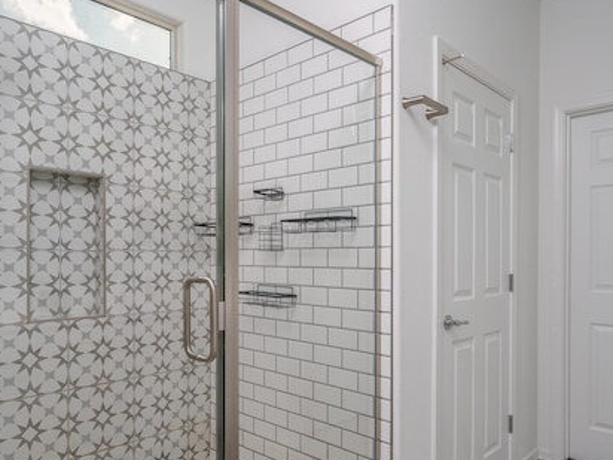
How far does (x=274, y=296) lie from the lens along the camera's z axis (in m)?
1.74

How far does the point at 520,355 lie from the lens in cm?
277

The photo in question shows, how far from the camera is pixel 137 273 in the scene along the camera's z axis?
4.64 feet

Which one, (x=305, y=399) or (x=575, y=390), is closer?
(x=305, y=399)

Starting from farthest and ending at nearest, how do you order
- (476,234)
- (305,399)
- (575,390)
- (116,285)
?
(575,390) > (476,234) > (305,399) > (116,285)

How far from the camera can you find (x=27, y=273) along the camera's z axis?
1.30m

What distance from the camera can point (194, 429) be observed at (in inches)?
55.8

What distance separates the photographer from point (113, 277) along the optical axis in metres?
1.40

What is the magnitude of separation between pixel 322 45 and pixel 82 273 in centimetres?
129

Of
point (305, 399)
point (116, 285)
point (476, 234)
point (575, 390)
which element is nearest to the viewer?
point (116, 285)

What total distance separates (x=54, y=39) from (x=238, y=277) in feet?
2.95

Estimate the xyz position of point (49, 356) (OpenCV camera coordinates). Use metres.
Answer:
(-0.79, 0.39, 1.33)

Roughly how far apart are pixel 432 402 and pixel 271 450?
79cm

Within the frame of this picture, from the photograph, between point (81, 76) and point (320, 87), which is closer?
point (81, 76)

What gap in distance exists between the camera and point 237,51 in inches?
59.7

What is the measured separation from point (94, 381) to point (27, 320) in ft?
0.93

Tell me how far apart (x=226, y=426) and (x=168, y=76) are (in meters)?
1.14

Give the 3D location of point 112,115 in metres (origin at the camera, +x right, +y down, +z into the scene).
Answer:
(-0.62, -0.36, 1.44)

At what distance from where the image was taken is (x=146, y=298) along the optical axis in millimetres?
1422

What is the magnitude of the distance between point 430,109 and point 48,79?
4.97 feet

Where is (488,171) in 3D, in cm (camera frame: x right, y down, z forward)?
(102, -32, 255)

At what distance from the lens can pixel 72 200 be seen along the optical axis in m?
1.38

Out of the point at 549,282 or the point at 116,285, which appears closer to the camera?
the point at 116,285
